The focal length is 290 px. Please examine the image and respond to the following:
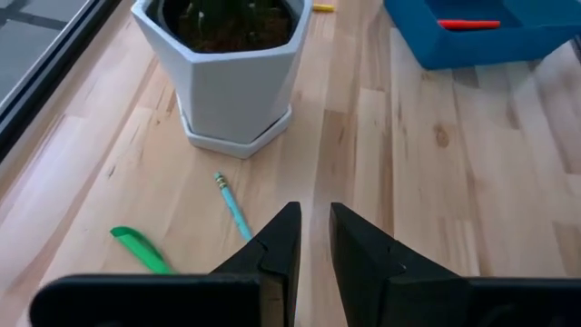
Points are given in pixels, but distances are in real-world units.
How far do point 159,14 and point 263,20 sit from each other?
3.27 inches

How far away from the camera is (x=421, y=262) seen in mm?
64

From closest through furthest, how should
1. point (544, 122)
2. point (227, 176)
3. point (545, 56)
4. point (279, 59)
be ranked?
point (279, 59) < point (227, 176) < point (544, 122) < point (545, 56)

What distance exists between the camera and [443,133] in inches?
14.81

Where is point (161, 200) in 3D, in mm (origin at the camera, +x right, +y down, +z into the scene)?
(-132, 34, 295)

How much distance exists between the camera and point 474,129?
1.263ft

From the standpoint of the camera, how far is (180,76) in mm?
236

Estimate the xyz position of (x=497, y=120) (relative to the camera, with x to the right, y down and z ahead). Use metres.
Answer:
(0.278, -0.062, 0.396)

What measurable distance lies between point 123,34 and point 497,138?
52.3 centimetres

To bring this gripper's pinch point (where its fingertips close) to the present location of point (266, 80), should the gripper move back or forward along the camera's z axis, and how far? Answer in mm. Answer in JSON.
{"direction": "forward", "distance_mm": 126}

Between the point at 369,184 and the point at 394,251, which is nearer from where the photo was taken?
the point at 394,251

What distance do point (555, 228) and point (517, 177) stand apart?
0.066m

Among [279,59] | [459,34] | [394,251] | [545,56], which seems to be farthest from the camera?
[545,56]

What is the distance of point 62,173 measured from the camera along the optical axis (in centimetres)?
29.7

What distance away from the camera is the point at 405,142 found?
0.363 m

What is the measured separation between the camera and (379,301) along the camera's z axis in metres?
0.063

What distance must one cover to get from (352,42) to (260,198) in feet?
0.942

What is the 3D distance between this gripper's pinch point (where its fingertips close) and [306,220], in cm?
19.5

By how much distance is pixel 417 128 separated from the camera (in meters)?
0.375

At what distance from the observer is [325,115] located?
369 mm

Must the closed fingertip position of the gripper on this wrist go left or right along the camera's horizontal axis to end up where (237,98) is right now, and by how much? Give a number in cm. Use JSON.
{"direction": "left", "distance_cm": 5.6}

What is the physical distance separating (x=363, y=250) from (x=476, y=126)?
15.60 inches

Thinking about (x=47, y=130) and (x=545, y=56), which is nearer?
(x=47, y=130)

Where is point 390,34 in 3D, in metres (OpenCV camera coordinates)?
(0.155, -0.209, 0.462)

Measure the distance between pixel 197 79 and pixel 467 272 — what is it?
0.310 m

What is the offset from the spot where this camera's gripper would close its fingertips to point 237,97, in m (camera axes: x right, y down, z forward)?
(-0.056, -0.076, 0.137)

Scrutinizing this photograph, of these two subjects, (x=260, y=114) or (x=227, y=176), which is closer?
(x=260, y=114)
